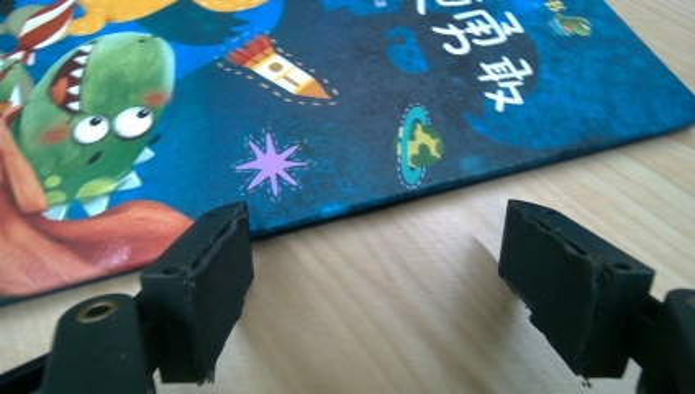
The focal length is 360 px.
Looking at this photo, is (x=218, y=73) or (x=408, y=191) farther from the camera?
(x=218, y=73)

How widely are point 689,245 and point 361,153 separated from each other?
0.10 m

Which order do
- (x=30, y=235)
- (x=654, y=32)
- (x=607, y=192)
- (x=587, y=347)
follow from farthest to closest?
(x=654, y=32) → (x=607, y=192) → (x=30, y=235) → (x=587, y=347)

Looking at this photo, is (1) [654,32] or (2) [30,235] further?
(1) [654,32]

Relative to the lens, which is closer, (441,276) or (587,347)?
(587,347)

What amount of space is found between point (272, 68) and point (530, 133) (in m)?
0.09

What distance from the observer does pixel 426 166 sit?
0.10m

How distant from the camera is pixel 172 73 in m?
0.12

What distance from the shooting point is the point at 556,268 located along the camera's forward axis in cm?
6.9

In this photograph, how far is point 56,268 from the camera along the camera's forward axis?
0.09m

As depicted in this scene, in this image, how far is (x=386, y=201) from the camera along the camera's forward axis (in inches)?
4.11

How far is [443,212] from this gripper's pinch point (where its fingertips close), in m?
0.02

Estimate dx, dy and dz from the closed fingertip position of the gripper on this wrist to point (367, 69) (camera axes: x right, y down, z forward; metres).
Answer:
(-0.001, -0.051, 0.014)

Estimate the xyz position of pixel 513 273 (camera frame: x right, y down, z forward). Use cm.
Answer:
(3.9, 1.8, 8.3)

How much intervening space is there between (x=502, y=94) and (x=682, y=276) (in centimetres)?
7.6

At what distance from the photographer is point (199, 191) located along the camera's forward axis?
99 millimetres

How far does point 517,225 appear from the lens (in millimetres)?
82

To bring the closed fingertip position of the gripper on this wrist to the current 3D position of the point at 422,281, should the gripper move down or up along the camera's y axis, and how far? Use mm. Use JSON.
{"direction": "down", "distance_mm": 18}

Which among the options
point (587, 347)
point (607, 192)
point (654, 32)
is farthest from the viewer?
point (654, 32)

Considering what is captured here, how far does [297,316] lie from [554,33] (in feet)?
0.47

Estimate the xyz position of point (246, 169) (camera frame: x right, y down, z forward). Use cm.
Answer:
(-2.9, -0.8, 10.2)

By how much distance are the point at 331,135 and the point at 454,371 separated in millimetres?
74

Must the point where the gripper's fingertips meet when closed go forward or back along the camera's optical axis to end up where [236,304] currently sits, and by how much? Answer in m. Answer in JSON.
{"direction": "back", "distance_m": 0.034}

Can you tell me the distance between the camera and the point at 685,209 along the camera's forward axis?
0.376 feet

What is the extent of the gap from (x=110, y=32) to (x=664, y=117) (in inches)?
8.31

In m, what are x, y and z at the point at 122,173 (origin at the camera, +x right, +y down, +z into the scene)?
(-0.064, -0.007, 0.101)

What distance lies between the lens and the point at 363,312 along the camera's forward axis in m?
0.10
